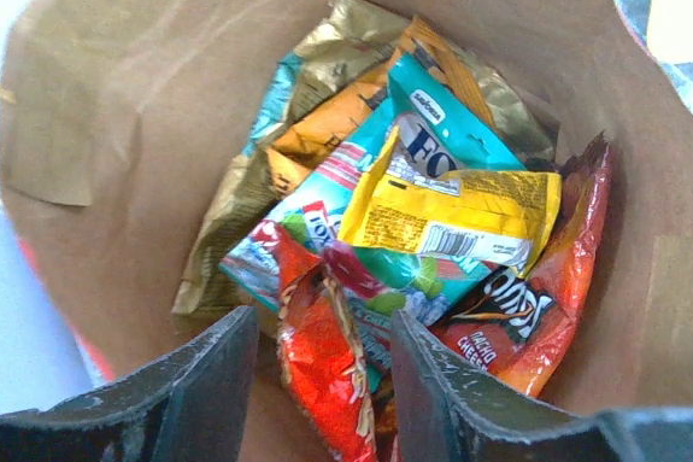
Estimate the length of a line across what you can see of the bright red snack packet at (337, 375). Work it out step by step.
Actual span ≈ 3.8 cm
Edges: (295, 398), (364, 361)
Span in the image = √((364 - 295)² + (398 - 361)²) = 78 px
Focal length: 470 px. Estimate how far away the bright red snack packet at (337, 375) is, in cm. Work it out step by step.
Distance = focal length × actual span / span in the image = 470 × 3.8 / 78 = 22.9 cm
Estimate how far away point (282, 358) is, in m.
0.208
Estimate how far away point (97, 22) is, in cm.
22.2
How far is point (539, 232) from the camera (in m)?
0.276
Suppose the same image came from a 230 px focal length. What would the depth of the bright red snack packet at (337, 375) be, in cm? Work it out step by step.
Distance = focal length × actual span / span in the image = 230 × 3.8 / 78 = 11.2 cm
